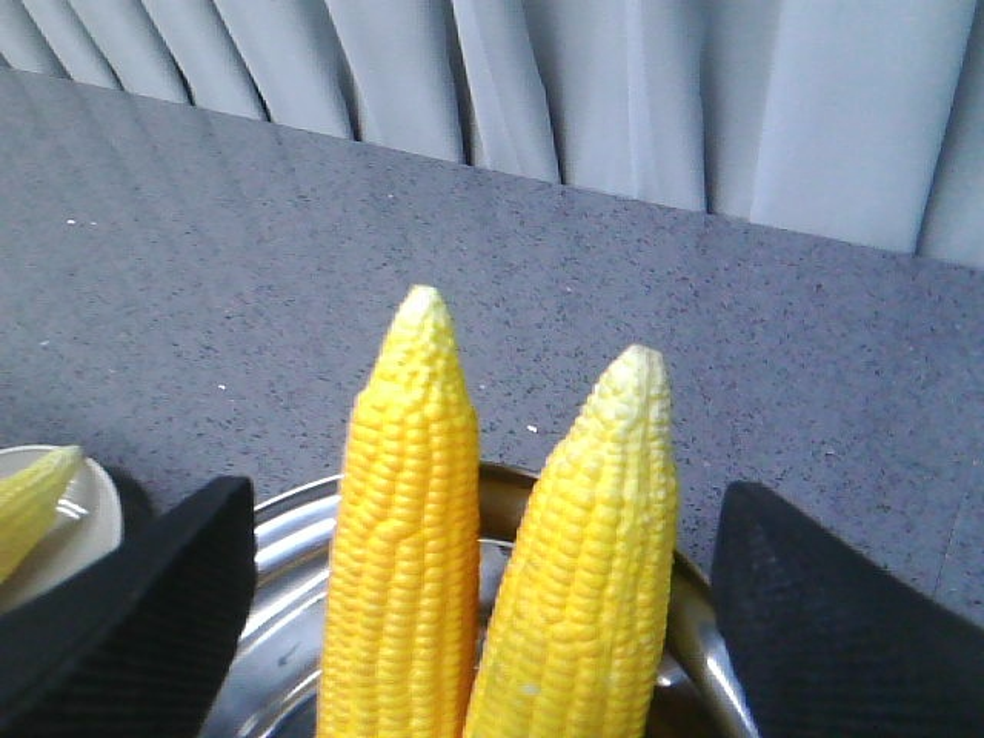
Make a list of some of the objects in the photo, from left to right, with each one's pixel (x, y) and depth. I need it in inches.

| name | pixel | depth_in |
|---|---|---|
| yellow corn cob | [29, 497] | 16.8 |
| white plate | [69, 546] | 17.3 |
| silver metal bowl | [269, 688] | 11.1 |
| yellow corn cob | [398, 652] | 8.7 |
| yellow corn cob | [575, 638] | 7.6 |

